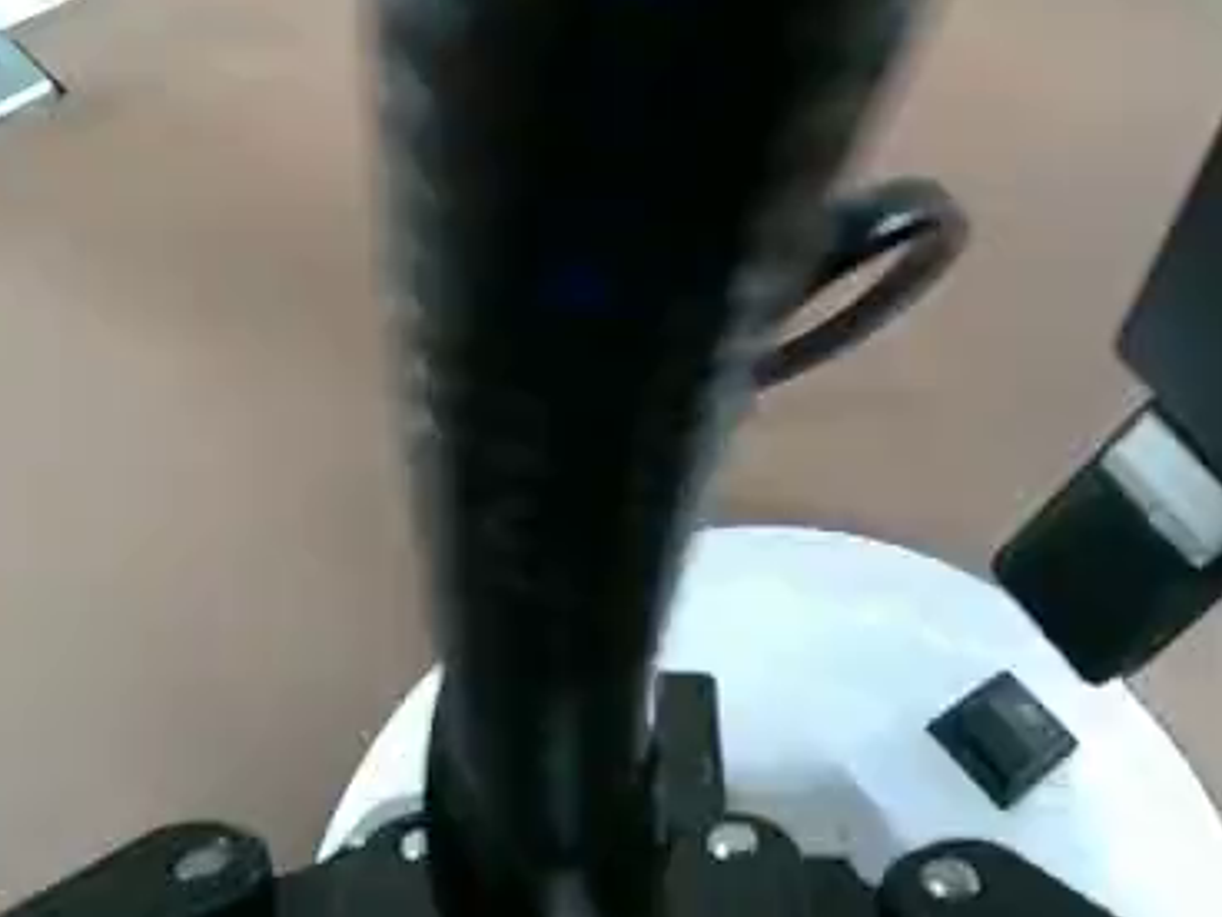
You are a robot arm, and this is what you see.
Prompt: Looking at the picture, would you say the switch is left or right of the lamp?
Response: right

Prompt: Is the switch less than 3 cm wide from edge to edge?
Response: Yes

